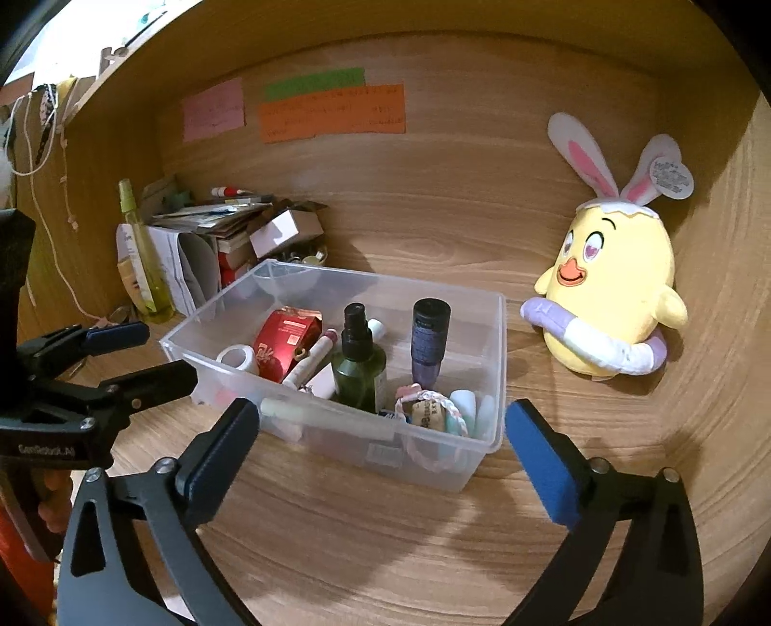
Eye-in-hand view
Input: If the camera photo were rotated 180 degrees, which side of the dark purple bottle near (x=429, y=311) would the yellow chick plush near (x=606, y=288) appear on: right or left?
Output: Left
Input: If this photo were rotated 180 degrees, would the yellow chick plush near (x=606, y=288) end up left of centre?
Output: Yes
